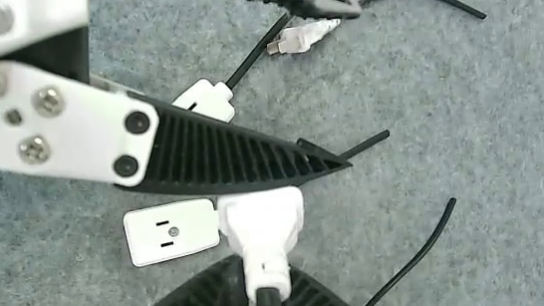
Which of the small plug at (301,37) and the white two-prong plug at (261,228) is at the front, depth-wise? the white two-prong plug
